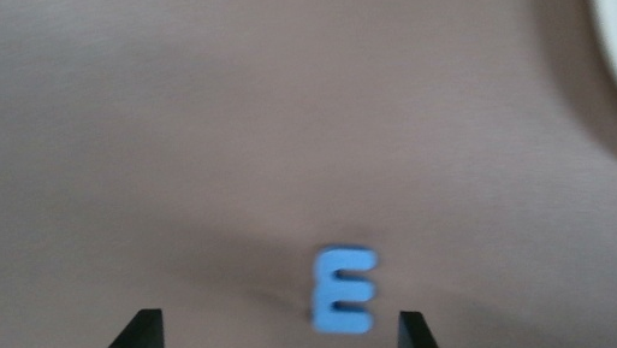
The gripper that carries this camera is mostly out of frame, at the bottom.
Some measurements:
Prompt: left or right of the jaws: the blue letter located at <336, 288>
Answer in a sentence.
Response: To line up with the blue letter located at <336, 288>, the gripper must shift right.

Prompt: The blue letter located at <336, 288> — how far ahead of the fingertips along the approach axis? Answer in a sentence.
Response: The gripper's remaining advance to be level with the blue letter located at <336, 288> is 3.4 cm.

